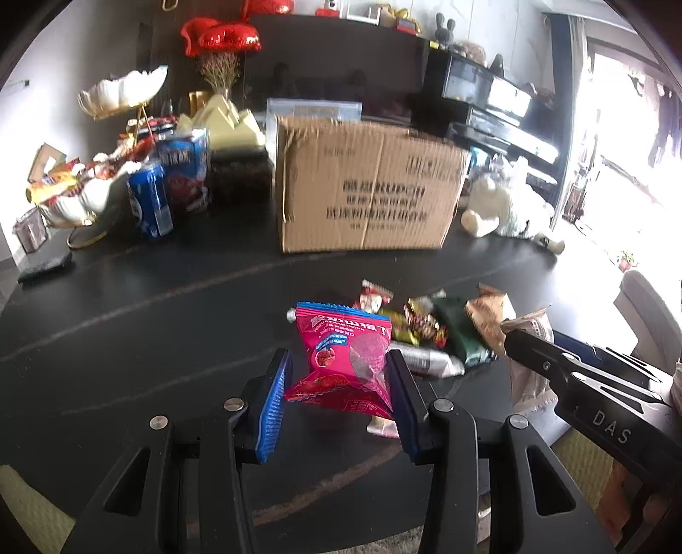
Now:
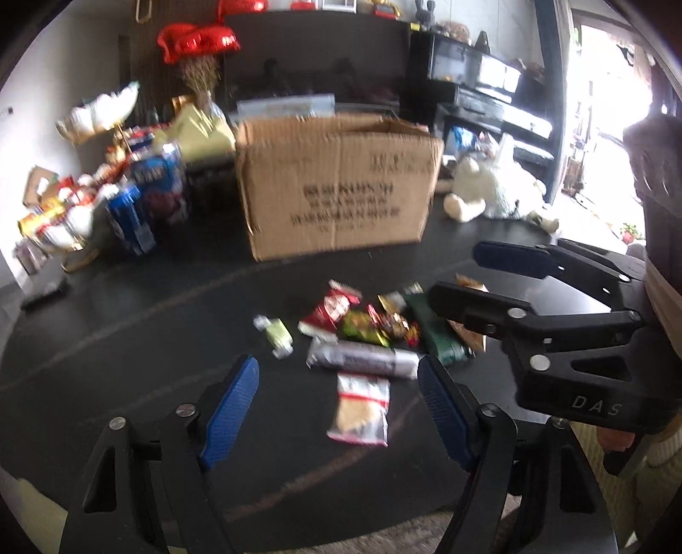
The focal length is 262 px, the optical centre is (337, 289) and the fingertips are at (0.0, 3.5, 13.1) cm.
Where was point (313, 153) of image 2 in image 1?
[357, 146]
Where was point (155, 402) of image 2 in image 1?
[169, 393]
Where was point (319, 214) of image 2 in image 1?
[353, 210]
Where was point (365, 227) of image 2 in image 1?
[394, 229]
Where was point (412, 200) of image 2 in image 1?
[440, 207]
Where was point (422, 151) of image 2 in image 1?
[453, 160]
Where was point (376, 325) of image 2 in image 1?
[409, 325]
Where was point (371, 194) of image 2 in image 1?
[404, 196]
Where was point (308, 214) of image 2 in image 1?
[343, 209]
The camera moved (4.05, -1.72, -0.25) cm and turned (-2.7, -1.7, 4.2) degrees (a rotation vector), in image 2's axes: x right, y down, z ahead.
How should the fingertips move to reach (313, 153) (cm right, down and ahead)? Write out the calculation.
In image 1: (357, 146)
Lens distortion: too large to triangulate
Depth ≈ 23.3 cm
Right of the camera ≈ -2.4 cm
Down from the camera ≈ -13.4 cm
Offset = (right, down, depth) − fingertips = (-2.4, -13.4, 23.3) − (0.0, 3.5, 13.1) = (-2.4, -16.9, 10.2) cm
Is that point where the fingertips would close? no
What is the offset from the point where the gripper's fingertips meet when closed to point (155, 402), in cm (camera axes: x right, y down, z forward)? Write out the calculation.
In image 1: (169, 393)
Lens distortion: too large to triangulate
Depth ≈ 18.0 cm
Right of the camera ≈ -16.6 cm
Down from the camera ≈ 10.3 cm
Offset = (right, down, depth) − fingertips = (-16.6, 10.3, 18.0) − (0.0, 3.5, 13.1) = (-16.6, 6.8, 4.9) cm
Is that point where the fingertips would close? no
